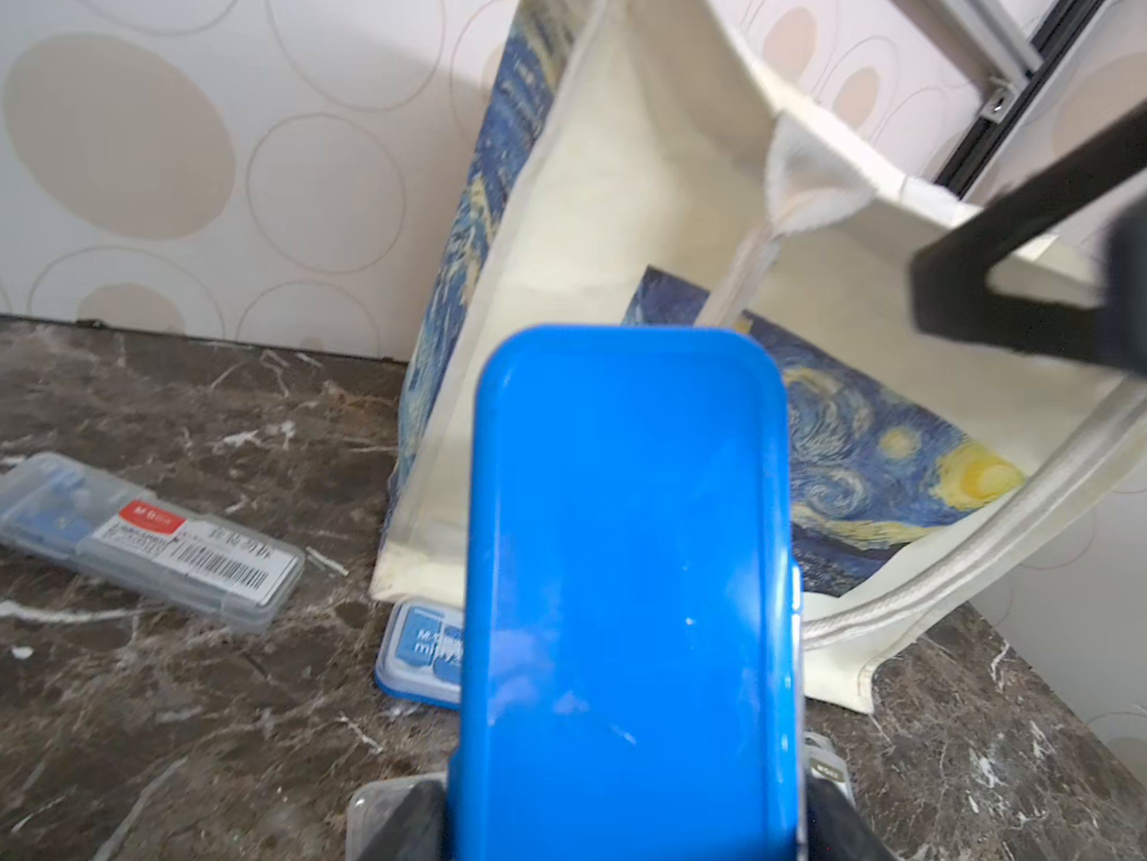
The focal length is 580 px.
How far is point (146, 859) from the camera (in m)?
0.200
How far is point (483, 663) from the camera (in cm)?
8.2
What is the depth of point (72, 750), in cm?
21.2
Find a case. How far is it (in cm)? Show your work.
Pixel: (627, 640)
Opposite edges: (463, 663), (799, 663)
Size in the image = 799 - 463 = 336 px
Real size ~ 4.8 cm
Depth = focal length * real size / size in the image = 580 * 4.8 / 336 = 8.3 cm
